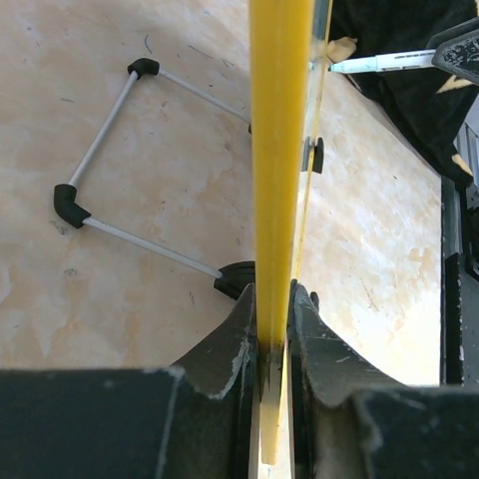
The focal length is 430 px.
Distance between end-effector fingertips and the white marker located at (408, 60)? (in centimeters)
19.6 centimetres
